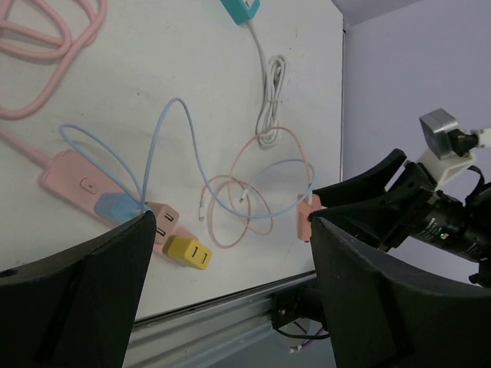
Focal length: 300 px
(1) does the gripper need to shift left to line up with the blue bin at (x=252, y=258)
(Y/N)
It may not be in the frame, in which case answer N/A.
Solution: N/A
